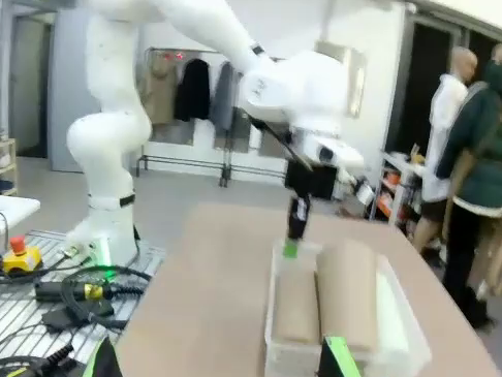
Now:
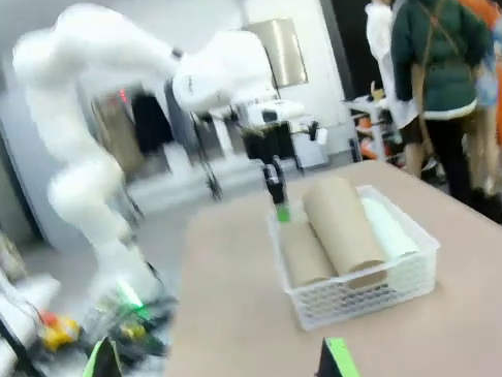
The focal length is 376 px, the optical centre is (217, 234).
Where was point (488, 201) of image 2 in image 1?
[475, 304]
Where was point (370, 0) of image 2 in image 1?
[448, 70]
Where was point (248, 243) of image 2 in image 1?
[241, 255]
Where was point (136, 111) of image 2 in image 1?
[186, 73]
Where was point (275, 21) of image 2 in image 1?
[349, 49]
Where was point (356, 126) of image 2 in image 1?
[383, 178]
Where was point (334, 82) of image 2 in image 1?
[381, 128]
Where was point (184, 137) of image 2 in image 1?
[219, 120]
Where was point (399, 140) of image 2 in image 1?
[417, 210]
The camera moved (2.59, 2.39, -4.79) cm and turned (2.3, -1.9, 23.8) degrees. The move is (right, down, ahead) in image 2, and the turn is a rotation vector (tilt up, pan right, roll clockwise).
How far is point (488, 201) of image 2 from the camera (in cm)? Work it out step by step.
Match in image 1: (475, 304)
Lens distortion: too large to triangulate
Depth: about 185.5 cm
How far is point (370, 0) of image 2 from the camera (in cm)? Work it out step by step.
Match in image 1: (448, 70)
Lens distortion: too large to triangulate
Depth: about 315.7 cm
